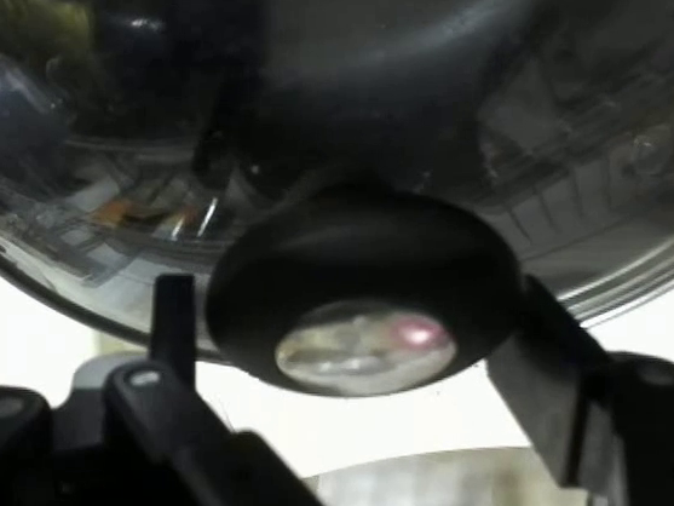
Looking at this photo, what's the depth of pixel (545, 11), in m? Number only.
0.27
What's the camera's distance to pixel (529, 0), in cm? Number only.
27
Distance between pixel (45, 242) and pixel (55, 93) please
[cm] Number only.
4
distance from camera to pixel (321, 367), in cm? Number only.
16
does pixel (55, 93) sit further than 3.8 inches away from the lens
Yes
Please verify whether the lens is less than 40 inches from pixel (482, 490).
Yes
